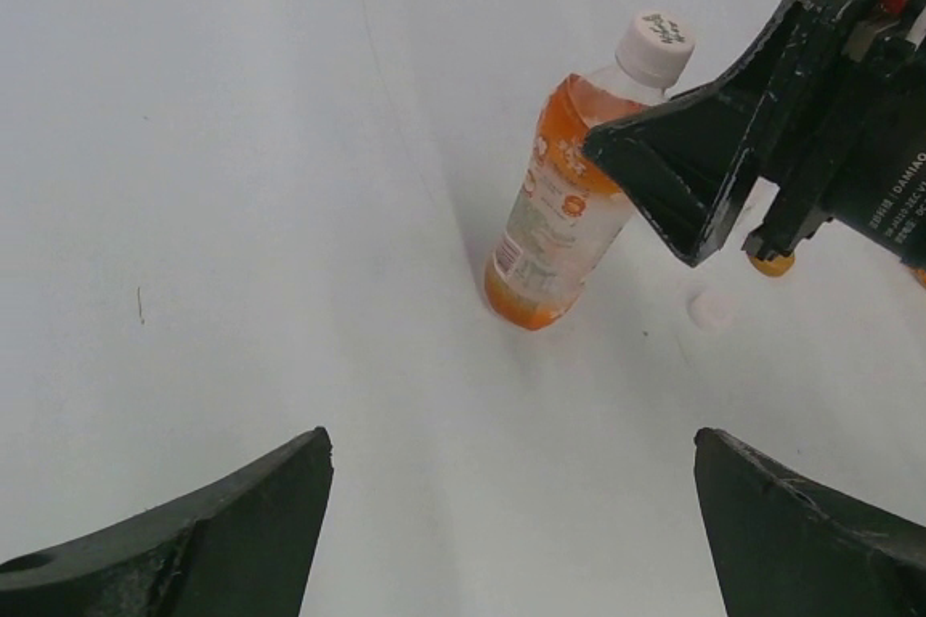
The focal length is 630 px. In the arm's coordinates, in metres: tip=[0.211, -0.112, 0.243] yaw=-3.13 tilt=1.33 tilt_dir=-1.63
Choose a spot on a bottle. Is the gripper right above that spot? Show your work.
Bottle: pixel (568, 214)
Spot straight below the gripper: (404, 565)
Offset right in the image ≈ 0.061 m
Offset up in the image ≈ 0.164 m
Image right, in the arm's axes = (cos(yaw), sin(yaw)) = (cos(-3.13), sin(-3.13)) = (-1.000, -0.012)
Image up, in the arm's axes = (-sin(yaw), cos(yaw)) = (0.012, -1.000)
Move = offset right * image right + offset up * image up = 0.061 * (-1.000, -0.012) + 0.164 * (0.012, -1.000) = (-0.059, -0.165) m
Goal = tip + move = (0.211, -0.112) + (-0.059, -0.165) = (0.152, -0.277) m
Length of the move = sqrt((-0.059)^2 + (-0.165)^2) = 0.175 m
Lined up (within 0.02 m)? 0.175 >= 0.02, so no
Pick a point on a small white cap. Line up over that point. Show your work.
Small white cap: pixel (653, 50)
Spot straight below the gripper: (404, 565)
Offset right in the image ≈ 0.067 m
Offset up in the image ≈ 0.183 m
Image right, in the arm's axes = (cos(yaw), sin(yaw)) = (cos(-3.13), sin(-3.13)) = (-1.000, -0.012)
Image up, in the arm's axes = (-sin(yaw), cos(yaw)) = (0.012, -1.000)
Move = offset right * image right + offset up * image up = 0.067 * (-1.000, -0.012) + 0.183 * (0.012, -1.000) = (-0.065, -0.184) m
Goal = tip + move = (0.211, -0.112) + (-0.065, -0.184) = (0.146, -0.296) m
Length of the move = sqrt((-0.065)^2 + (-0.184)^2) = 0.195 m
Already lined up (within 0.02 m)? 0.195 >= 0.02, so no
